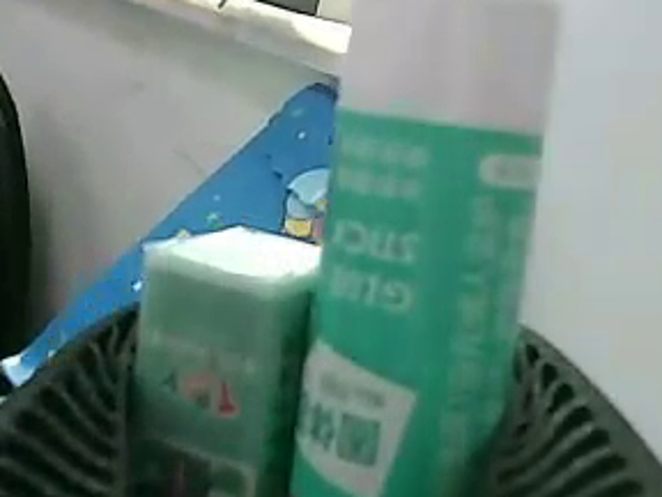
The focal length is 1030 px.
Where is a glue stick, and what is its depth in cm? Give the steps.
Pixel: (447, 79)
Endpoints: (315, 313), (515, 340)
Span in pixels = √((515 - 315)² + (340 - 313)²) = 202 px
Physical span ≈ 2.0 cm
Depth = focal length × physical span / span in pixels = 1030 × 2.0 / 202 = 10.2 cm
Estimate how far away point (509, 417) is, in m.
0.103
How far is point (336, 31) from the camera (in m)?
0.697
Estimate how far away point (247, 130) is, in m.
0.774
